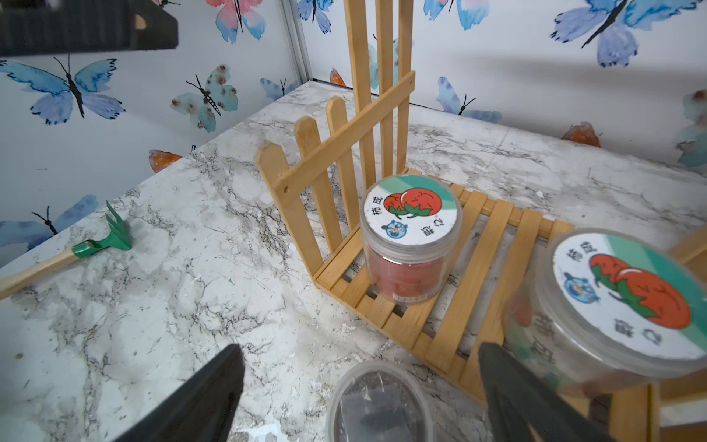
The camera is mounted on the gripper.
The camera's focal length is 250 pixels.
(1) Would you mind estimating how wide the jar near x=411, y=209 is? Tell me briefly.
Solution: I'd estimate 7.0 cm.
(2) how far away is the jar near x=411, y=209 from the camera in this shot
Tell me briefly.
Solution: 20.3 cm or so.
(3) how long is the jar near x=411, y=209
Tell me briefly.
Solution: Maybe 11.5 cm.
